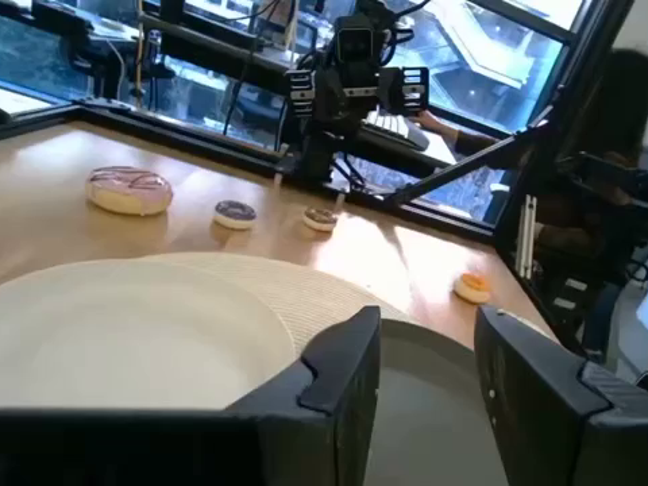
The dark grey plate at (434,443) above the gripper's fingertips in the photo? no
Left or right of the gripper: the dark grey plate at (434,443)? right
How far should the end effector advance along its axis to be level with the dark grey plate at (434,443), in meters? approximately 0.146 meters
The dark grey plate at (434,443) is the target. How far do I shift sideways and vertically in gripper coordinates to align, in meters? 0.019 meters to the right and 0.179 meters down
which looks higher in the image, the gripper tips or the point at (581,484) the gripper tips
